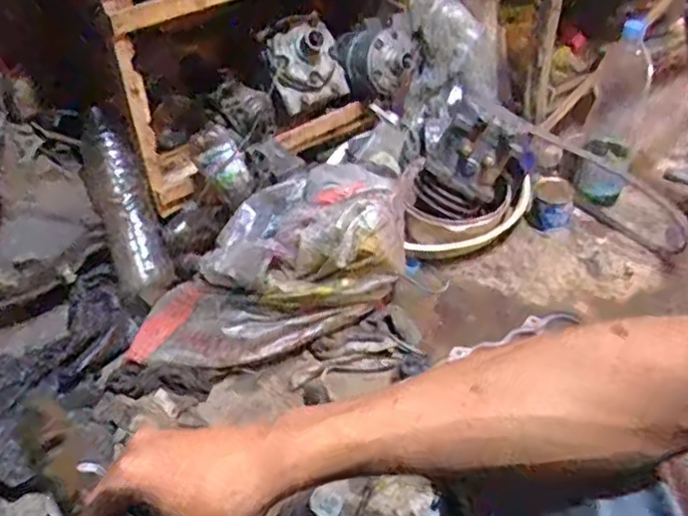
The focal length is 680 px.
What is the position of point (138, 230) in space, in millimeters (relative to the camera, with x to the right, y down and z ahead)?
(-318, -43, 1042)

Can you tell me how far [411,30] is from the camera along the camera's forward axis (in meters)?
1.234

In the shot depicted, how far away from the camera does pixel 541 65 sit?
1.168m

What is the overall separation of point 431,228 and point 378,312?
189 millimetres

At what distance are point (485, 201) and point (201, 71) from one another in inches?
20.88

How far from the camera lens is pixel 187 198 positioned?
1.188 m

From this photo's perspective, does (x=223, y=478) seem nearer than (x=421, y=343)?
Yes

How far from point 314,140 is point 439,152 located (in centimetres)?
29.3

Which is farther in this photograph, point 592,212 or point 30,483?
point 592,212

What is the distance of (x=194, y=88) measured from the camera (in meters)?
1.173

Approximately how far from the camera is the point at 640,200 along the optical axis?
3.837 feet

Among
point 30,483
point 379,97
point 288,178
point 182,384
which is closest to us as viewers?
point 30,483

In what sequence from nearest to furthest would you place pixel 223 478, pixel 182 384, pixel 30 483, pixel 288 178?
pixel 223 478 → pixel 30 483 → pixel 182 384 → pixel 288 178

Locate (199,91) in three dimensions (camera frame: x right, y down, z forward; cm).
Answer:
(-25.3, -29.3, 117.8)

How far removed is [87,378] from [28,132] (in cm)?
39.2

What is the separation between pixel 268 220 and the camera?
3.482ft

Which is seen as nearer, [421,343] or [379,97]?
[421,343]

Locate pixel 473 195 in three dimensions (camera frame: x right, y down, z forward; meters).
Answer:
(0.205, -0.100, 1.086)

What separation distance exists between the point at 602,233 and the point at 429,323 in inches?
14.80

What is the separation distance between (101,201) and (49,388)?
327 millimetres

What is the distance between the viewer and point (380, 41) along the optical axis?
3.869ft

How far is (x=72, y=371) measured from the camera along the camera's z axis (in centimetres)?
97.2

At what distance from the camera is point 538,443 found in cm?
34.1
